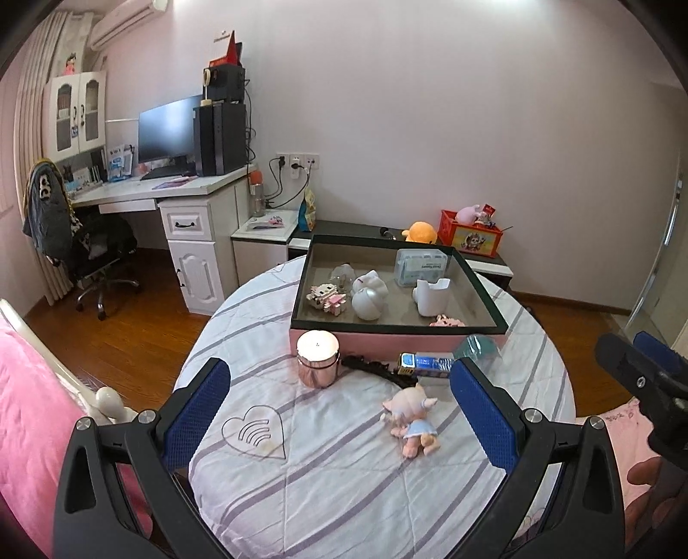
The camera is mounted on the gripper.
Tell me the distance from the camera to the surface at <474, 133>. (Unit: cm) 115.9
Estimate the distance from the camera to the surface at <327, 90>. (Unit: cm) 114.0
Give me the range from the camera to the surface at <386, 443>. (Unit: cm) 22.5
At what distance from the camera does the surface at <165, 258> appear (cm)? 182.9
